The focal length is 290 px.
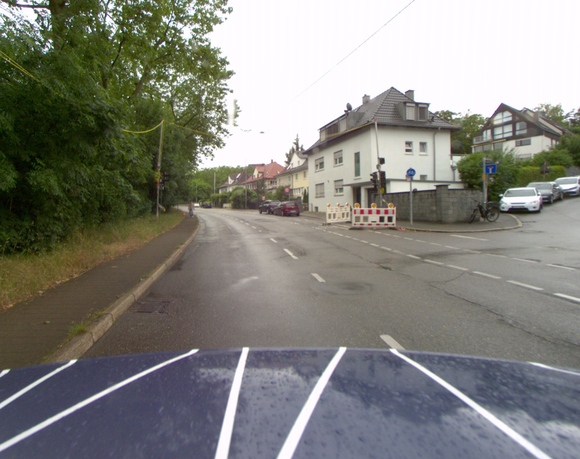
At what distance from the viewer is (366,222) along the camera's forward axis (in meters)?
18.6

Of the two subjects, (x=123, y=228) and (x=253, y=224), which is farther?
(x=253, y=224)

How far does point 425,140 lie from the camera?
26.4 meters

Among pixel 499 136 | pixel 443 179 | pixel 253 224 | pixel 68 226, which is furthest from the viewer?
pixel 499 136

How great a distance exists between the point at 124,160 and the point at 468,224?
15.6 m

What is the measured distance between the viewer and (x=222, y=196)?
70.0 m

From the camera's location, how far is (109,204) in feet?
31.5

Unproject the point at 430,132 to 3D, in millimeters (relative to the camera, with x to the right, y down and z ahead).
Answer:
(11902, -8451, 26475)

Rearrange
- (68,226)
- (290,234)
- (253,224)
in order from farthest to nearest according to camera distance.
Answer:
(253,224)
(290,234)
(68,226)

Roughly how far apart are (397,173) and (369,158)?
2732mm

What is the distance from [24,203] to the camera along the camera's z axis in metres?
5.88

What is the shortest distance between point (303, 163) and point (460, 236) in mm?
43700

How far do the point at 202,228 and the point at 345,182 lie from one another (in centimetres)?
1626

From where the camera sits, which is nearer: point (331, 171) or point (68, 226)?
point (68, 226)

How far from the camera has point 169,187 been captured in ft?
63.4

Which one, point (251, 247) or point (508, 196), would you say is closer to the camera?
point (251, 247)

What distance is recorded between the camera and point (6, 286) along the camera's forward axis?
3838mm

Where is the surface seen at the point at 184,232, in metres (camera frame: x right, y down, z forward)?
(-5.38, 0.18, 13.84)

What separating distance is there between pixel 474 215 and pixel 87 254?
16.4 meters

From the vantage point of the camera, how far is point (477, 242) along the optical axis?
11312 mm

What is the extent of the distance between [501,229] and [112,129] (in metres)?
15.6

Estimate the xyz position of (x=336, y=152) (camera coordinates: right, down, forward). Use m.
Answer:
(4.53, -7.95, 29.88)

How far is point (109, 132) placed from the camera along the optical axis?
5085 mm
